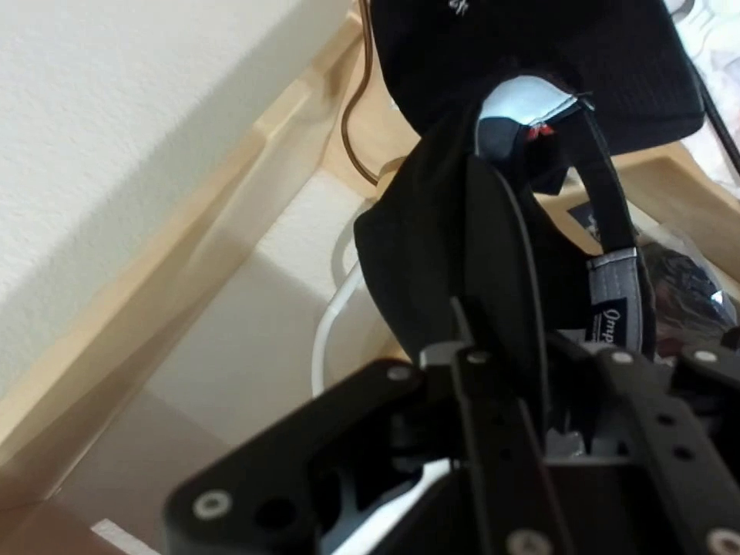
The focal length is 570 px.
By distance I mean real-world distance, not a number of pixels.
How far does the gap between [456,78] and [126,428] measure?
1.524 ft

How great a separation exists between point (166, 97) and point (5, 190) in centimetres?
20.1

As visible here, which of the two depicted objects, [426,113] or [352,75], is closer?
[426,113]

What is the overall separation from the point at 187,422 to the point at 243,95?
1.304ft

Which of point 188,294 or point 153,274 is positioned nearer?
point 153,274

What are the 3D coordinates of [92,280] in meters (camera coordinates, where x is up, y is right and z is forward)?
(-0.003, -0.297, 0.620)

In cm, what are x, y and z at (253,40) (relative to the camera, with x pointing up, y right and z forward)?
(30.6, -15.0, 73.7)

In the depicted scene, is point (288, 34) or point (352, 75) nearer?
point (352, 75)

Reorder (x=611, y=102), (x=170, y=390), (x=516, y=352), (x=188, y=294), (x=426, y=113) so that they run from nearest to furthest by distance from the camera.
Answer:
(x=516, y=352) < (x=611, y=102) < (x=426, y=113) < (x=188, y=294) < (x=170, y=390)

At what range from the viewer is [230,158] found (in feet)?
1.351

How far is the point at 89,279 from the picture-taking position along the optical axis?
2.030ft

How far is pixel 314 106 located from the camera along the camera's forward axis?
1.571 ft

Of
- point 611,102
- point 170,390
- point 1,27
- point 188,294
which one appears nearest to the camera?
point 611,102

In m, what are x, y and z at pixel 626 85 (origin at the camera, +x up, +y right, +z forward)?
(0.121, 0.161, 0.349)

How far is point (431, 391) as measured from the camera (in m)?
0.122

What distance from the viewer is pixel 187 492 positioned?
87 millimetres

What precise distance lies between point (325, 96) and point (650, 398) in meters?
0.435

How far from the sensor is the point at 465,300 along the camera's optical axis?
0.521ft

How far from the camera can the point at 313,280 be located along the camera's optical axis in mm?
666

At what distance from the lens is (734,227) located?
44.4 centimetres

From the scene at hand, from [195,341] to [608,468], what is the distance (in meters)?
0.573

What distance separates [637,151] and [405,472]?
0.362 m

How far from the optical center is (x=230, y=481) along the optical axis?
0.090 meters
